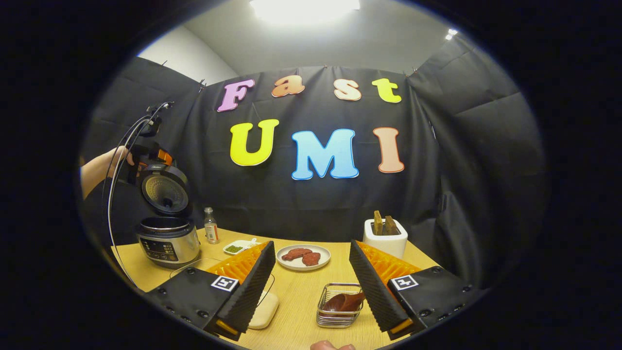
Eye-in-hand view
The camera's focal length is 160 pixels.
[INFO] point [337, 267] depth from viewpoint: 17.9 in.
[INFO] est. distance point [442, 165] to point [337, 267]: 33.4 in.
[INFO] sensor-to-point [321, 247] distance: 23.7 in.
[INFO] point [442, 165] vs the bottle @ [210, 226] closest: The bottle @ [210, 226].
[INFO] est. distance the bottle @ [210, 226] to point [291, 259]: 16.5 in.
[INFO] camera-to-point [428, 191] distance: 28.7 in.
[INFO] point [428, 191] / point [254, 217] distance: 40.7 in.
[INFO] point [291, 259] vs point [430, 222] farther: Point [430, 222].
